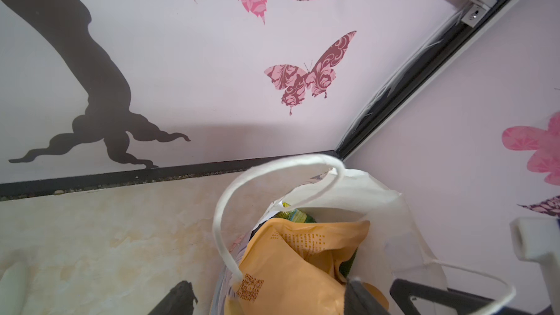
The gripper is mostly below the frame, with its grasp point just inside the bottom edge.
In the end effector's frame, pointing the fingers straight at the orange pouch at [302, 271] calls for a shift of 35mm to the right and 72mm down.
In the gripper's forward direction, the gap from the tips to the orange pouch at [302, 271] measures 71mm.
